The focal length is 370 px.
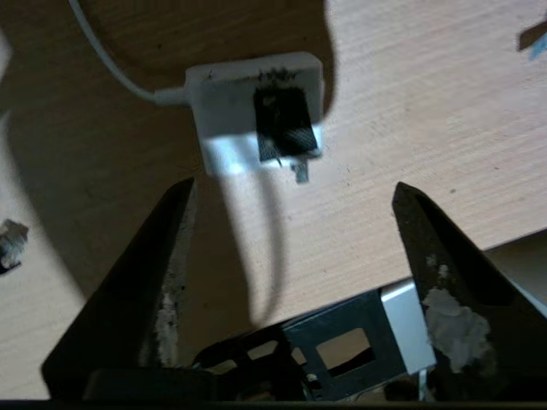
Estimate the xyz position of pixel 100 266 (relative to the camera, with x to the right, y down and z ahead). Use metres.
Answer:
(-0.106, 0.038, 0.221)

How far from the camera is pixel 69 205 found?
19.8 centimetres

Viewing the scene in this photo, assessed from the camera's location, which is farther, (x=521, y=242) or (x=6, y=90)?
(x=521, y=242)

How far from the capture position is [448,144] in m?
0.231

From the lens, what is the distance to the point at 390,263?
0.273 metres

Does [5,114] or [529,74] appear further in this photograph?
[529,74]

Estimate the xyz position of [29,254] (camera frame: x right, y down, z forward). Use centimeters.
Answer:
(-14.0, 2.8, 20.7)

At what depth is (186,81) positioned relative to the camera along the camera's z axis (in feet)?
0.560

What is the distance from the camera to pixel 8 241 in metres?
0.198

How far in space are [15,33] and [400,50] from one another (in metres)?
0.184

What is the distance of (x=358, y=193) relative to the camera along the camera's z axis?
0.235 m

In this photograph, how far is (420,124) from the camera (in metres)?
0.223

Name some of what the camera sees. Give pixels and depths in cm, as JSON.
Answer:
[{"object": "adapter", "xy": [256, 111], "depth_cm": 16.3}]

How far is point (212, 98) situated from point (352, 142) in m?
0.095

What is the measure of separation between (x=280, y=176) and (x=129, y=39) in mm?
104

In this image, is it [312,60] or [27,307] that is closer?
[312,60]

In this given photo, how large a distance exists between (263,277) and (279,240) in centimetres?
3.2

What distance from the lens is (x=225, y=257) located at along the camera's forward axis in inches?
9.46
